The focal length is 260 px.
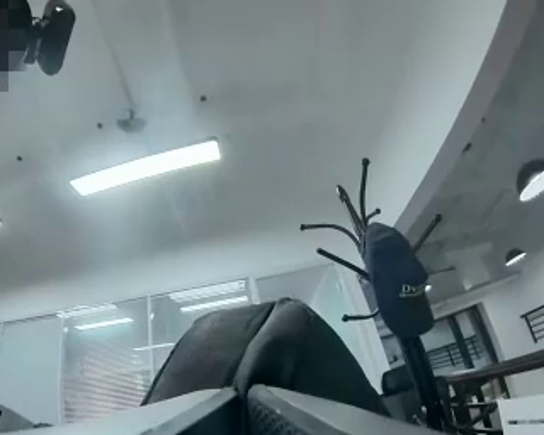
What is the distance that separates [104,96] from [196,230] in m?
1.72

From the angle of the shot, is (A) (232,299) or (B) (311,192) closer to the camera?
(A) (232,299)

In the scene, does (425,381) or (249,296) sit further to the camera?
(249,296)

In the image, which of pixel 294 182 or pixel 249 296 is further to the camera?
pixel 294 182

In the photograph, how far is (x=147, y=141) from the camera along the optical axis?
98.06 inches

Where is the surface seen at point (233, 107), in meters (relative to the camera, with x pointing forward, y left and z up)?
(2.504, 0.362, 1.093)

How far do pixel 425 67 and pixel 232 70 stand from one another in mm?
1608

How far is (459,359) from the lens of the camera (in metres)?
5.24

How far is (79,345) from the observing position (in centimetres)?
207.4

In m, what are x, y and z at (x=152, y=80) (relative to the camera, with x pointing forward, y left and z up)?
(2.119, 1.043, 1.275)

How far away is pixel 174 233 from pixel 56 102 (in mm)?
1861

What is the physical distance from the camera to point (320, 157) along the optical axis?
3014mm

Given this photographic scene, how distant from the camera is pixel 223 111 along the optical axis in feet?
8.22

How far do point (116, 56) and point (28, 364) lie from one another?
10.838 ft

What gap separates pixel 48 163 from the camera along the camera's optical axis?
7.430 ft

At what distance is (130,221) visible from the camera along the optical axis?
9.324ft

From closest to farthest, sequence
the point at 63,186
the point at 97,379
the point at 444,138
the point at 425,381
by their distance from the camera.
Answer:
1. the point at 425,381
2. the point at 444,138
3. the point at 97,379
4. the point at 63,186

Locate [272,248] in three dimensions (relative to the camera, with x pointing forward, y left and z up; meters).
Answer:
(2.787, -0.012, -0.339)

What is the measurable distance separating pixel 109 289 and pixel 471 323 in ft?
27.33

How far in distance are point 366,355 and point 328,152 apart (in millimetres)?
2164

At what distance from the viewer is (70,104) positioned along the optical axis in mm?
1985

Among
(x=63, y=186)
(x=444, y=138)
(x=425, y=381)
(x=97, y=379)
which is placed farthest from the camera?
(x=63, y=186)

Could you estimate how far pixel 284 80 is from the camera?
2414 mm
